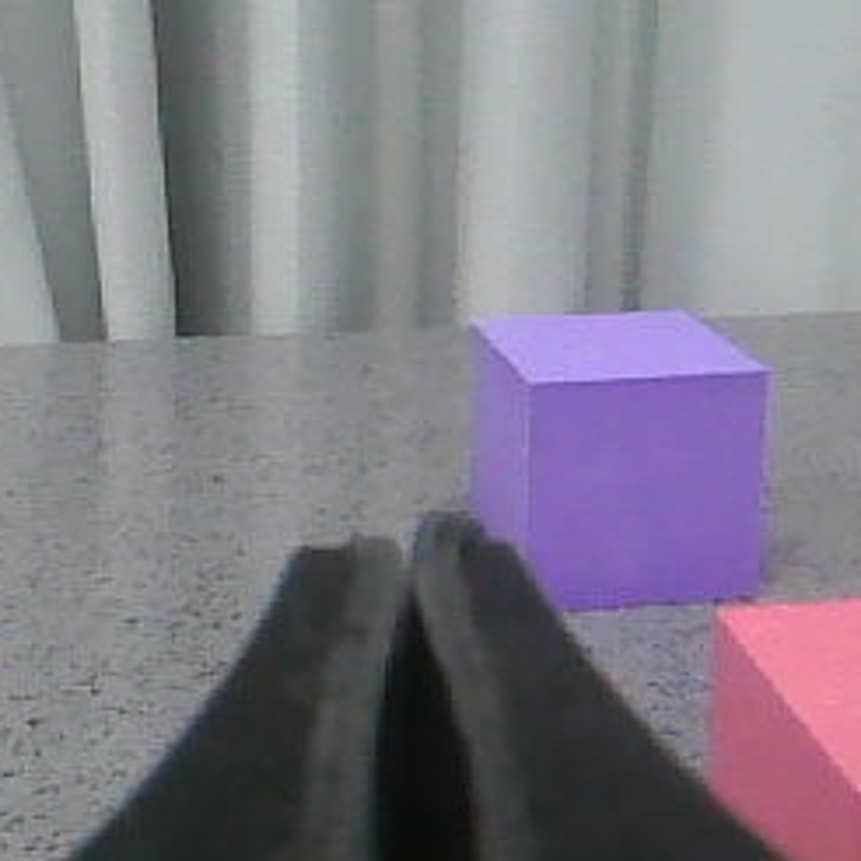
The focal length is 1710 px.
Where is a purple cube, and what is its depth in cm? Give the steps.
Pixel: (617, 421)
Opposite edges: (621, 316), (621, 603)
Span in the image = 603 − 316 = 287 px
True span ≈ 7.6 cm
Depth = focal length × true span / span in the image = 1710 × 7.6 / 287 = 45.3 cm
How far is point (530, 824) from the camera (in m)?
0.079
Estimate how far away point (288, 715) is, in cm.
9.2
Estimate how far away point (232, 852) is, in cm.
7.7
